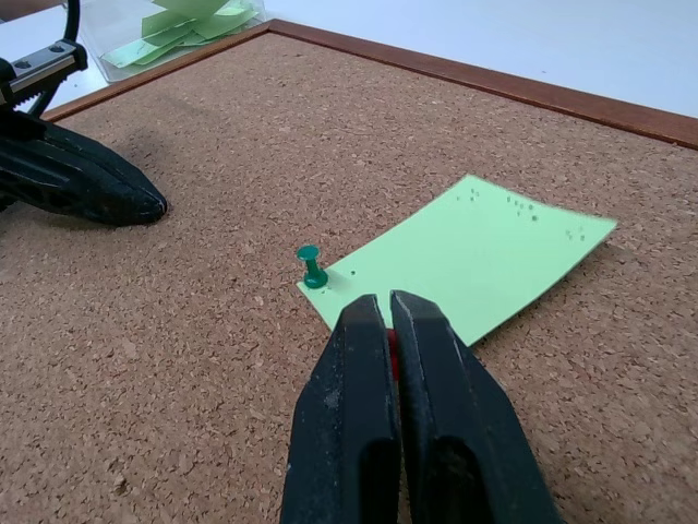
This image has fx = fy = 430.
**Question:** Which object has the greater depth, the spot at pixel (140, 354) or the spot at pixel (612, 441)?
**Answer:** the spot at pixel (140, 354)

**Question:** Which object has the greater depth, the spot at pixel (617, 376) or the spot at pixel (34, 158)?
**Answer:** the spot at pixel (34, 158)

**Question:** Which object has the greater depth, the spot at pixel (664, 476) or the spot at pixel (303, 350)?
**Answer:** the spot at pixel (303, 350)

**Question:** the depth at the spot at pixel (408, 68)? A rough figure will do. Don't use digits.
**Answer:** two hundred forty-four millimetres

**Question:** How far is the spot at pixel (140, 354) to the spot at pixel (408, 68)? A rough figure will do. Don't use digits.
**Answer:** two hundred five millimetres

